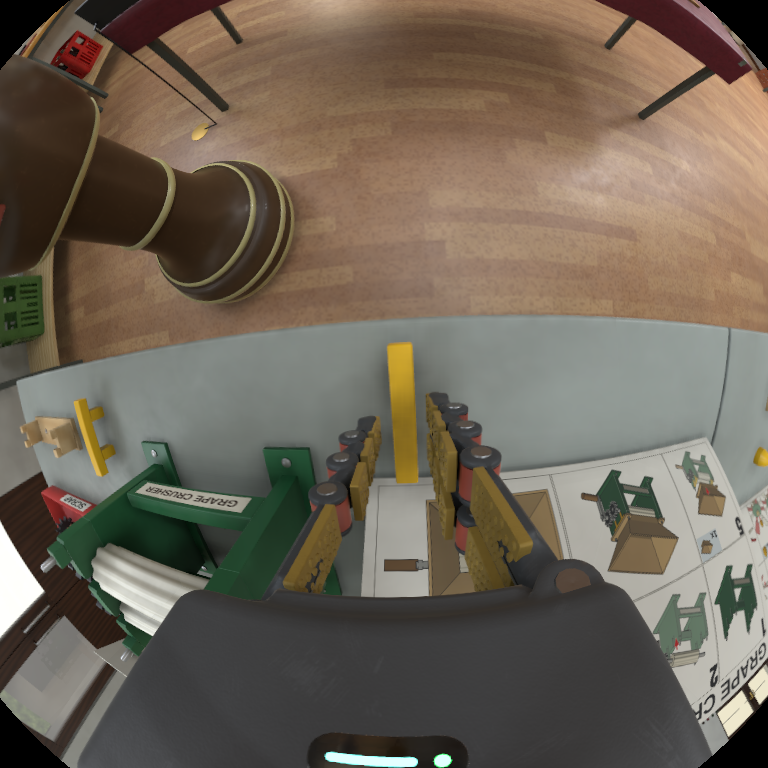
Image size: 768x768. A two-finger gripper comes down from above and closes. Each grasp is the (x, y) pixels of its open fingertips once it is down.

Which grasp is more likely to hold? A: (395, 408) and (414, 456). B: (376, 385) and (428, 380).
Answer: B

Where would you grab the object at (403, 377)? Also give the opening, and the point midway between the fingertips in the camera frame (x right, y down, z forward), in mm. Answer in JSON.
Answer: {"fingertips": [[379, 407], [429, 405]], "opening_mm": 38, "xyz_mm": [16, 17, 222]}

